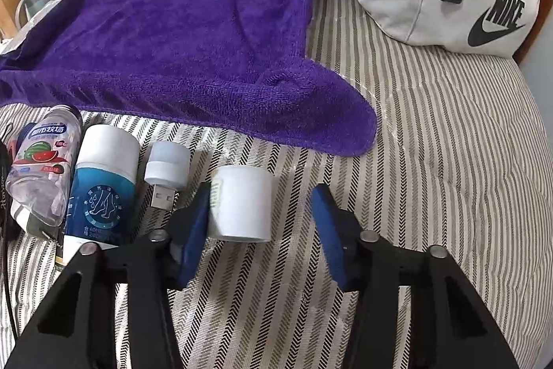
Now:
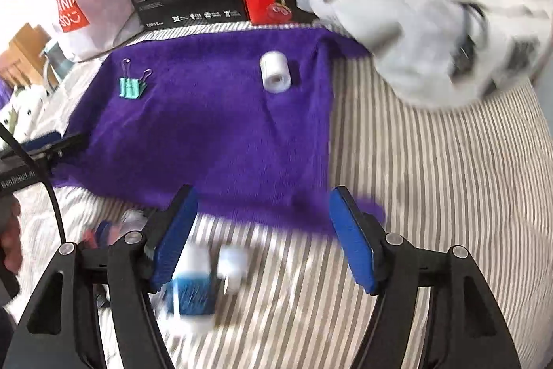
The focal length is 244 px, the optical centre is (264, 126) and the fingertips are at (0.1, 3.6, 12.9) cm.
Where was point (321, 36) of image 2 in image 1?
out of view
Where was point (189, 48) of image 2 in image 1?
out of view
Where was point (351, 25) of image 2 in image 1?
out of view
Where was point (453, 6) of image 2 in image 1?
out of view
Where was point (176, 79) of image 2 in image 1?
out of view
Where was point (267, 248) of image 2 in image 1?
[218, 155]
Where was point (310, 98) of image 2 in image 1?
[286, 10]
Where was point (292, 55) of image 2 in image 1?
out of view
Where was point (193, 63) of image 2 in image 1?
out of view
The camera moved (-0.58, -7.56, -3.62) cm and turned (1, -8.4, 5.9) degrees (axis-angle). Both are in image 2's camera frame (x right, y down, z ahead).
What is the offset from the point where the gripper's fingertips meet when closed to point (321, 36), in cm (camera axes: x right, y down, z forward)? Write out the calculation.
Same point in image 1: out of view, so can't triangulate
Depth by eye ~ 23.9 cm
Right of the camera ~ 6.0 cm
Down from the camera ~ -9.5 cm
Offset = (right, down, depth) - fingertips = (6.0, -9.5, 23.9) - (0.1, 3.6, 12.9) = (5.9, -13.1, 11.0) cm
Between the fingers? no
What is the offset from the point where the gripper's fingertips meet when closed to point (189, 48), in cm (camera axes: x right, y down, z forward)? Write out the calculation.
Same point in image 1: out of view, so can't triangulate
Depth by eye ~ 30.0 cm
Right of the camera ~ -9.9 cm
Down from the camera ~ -10.3 cm
Offset = (right, down, depth) - fingertips = (-9.9, -10.3, 30.0) - (0.1, 3.6, 12.9) = (-10.0, -13.9, 17.1) cm
Between the fingers? no
